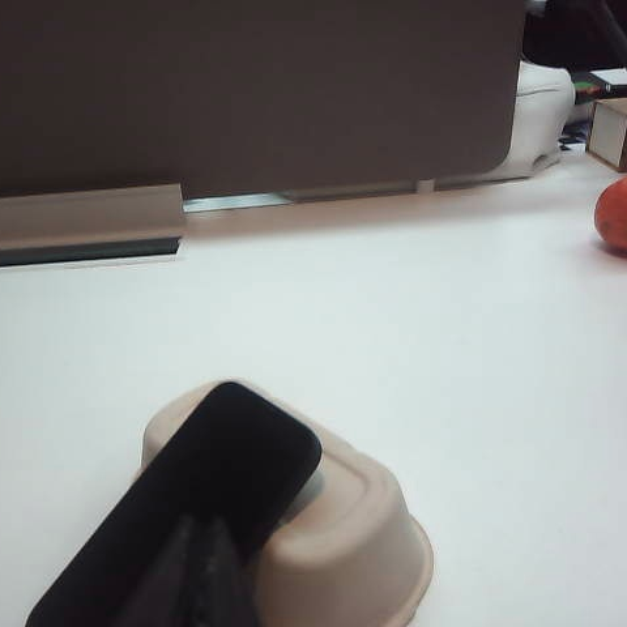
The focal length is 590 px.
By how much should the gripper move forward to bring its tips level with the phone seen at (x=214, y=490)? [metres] Approx. 0.140 m.
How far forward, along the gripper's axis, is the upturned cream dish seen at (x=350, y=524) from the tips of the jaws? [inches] Approx. 4.9 in.
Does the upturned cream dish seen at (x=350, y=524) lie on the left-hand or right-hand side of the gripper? Right.
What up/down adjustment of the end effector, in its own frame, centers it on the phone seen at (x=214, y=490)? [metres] Down by 0.145 m.
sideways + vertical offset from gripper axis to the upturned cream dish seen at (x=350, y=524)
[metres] Right by 0.049 m / down by 0.149 m.
